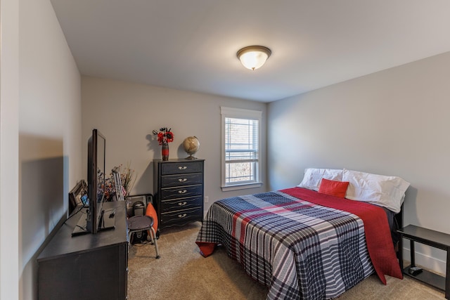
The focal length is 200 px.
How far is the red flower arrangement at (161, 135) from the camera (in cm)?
332.4
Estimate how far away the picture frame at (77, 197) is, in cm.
203.1
